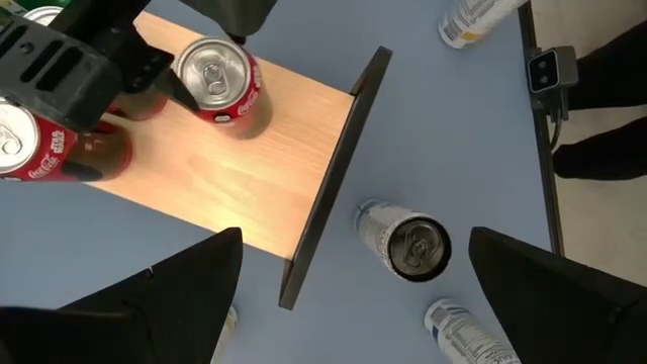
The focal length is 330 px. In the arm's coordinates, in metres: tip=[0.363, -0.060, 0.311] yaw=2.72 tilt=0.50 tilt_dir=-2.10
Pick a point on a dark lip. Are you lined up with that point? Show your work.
Dark lip: at (329, 173)
Going straight down, the gripper lands at: (321, 235)
Gap right in the image: about -0.002 m
Gap up in the image: about 0.045 m
Image right, in the arm's axes = (cos(yaw), sin(yaw)) = (cos(2.72), sin(2.72)) = (-0.912, 0.409)
Image up, in the arm's axes = (-sin(yaw), cos(yaw)) = (-0.409, -0.912)
Move = gap right * image right + gap up * image up = -0.002 * (-0.912, 0.409) + 0.045 * (-0.409, -0.912) = (-0.017, -0.042) m
Target = tip + move = (0.363, -0.060) + (-0.017, -0.042) = (0.346, -0.102) m
Length of the move = sqrt((-0.017)^2 + (-0.042)^2) = 0.045 m
Lined up (within 0.02 m)? 0.045 >= 0.02, so no
